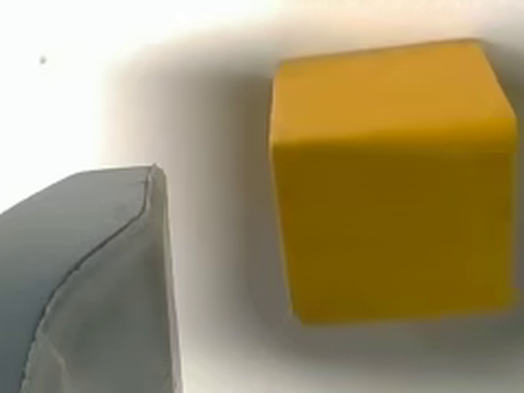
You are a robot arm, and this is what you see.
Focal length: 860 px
Operator: Which way should someone move the yellow cube at <391, 143> so it appears centred left-to-right in the photo, with the camera unchanged?
Robot: left
Operator: width of the yellow cube at <391, 143> less than 0.79 inches? True or false?
Robot: false
